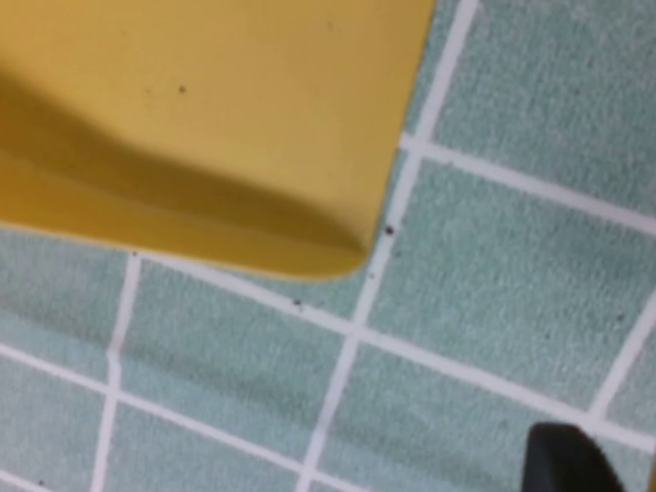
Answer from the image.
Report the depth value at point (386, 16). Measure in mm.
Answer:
135
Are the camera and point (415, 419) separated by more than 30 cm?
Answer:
No
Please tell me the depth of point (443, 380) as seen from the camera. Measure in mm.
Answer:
159
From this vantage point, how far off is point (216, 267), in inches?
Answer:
6.4
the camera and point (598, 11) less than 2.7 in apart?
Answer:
No
